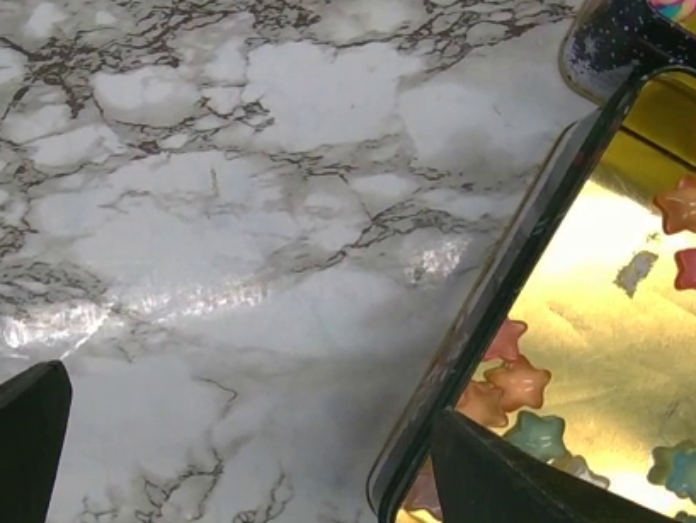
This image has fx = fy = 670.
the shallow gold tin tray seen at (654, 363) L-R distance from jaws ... right by 15 cm
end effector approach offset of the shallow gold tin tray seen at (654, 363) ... 7 cm
